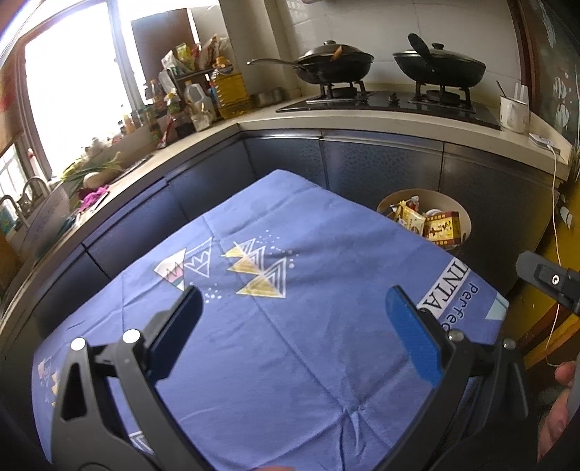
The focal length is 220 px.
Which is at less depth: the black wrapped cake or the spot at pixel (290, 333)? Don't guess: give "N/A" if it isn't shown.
N/A
distance from camera to the blue tablecloth seen at (290, 344)? In millimetres, please. Don't guess: give "N/A" if it isn't shown.
249 mm.
Locate the L-shaped counter and estimate the distance from the camera (millimetres). Don't guess: give "N/A" if it isn't shown.
(363, 120), 512 mm
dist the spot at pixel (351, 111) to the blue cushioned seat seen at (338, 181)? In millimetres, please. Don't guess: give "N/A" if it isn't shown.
N/A
Find the beige round bin and give the pixel. Don't guess: give "N/A" if it isn't shown.
(465, 217)
What depth does the camera see the spot at pixel (244, 80) at? In millimetres, please.
1010 mm.
depth of the spot at pixel (288, 99)
In millimetres, please.
1076 mm.
